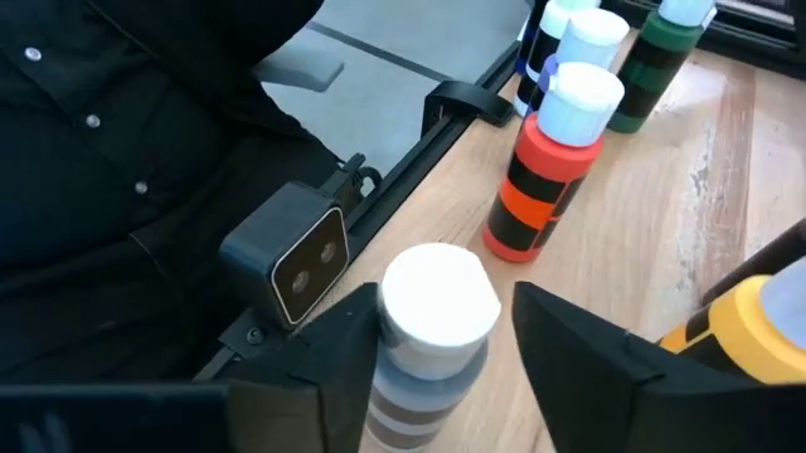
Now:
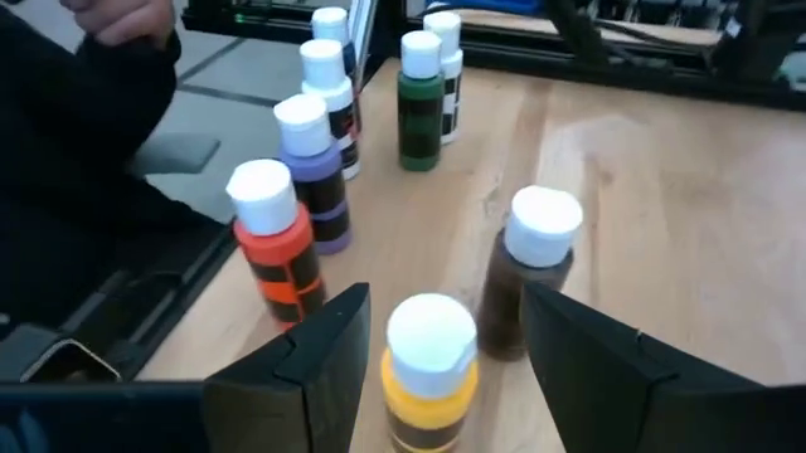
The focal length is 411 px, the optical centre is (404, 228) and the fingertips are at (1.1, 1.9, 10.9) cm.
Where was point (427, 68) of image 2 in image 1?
[692, 15]
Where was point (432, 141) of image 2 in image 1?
[653, 101]
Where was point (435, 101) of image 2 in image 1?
[681, 55]
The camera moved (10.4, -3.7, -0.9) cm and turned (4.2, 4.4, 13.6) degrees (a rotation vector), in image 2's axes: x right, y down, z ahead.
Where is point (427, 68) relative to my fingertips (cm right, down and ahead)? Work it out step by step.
Match in image 1: (692, 15)
Lens distortion: small
Corrected for the turn = (692, 15) rotated by (-4.2, -4.4, -13.6) degrees = (589, 7)
Disparity in x = 589 - 427 = 162 px
Pixels from centre = 589 - 404 = 185 px
Depth = (focal length * move right - pixels from centre * move ahead) / disparity = (411 * 10.4 - 185 * (-0.9)) / 162 = (4274.4 - (-166.5)) / 162 = 4440.9 / 162 = 27.4 cm
Right of the camera = (x - centre x) * depth / focal length = (427 - 404) * 27.4 / 411 = 1.5 cm
Down from the camera = (y - centre y) * depth / focal length = (68 - 228) * 27.4 / 411 = -10.7 cm
From the fingertips = (right, down, depth) - fingertips = (1.5, -10.7, 27.4) - (1.1, 1.9, 10.9) = (0.4, -12.6, 16.5) cm
If I closed now, would that point be between the fingertips? no
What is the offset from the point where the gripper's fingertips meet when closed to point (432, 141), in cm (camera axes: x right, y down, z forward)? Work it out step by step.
Match in image 1: (653, 101)
Lens distortion: small
Corrected for the turn = (653, 101) rotated by (-4.2, -4.4, -13.6) degrees = (576, 90)
Disparity in x = 576 - 432 = 144 px
Pixels from centre = 576 - 404 = 172 px
Depth = (focal length * move right - pixels from centre * move ahead) / disparity = (411 * 10.4 - 172 * (-0.9)) / 144 = (4274.4 - (-154.8)) / 144 = 4429.2 / 144 = 30.8 cm
Right of the camera = (x - centre x) * depth / focal length = (432 - 404) * 30.8 / 411 = 2.1 cm
Down from the camera = (y - centre y) * depth / focal length = (141 - 228) * 30.8 / 411 = -6.5 cm
From the fingertips = (right, down, depth) - fingertips = (2.1, -6.5, 30.8) - (1.1, 1.9, 10.9) = (1.0, -8.4, 19.9) cm
If I closed now, would that point be between the fingertips? no
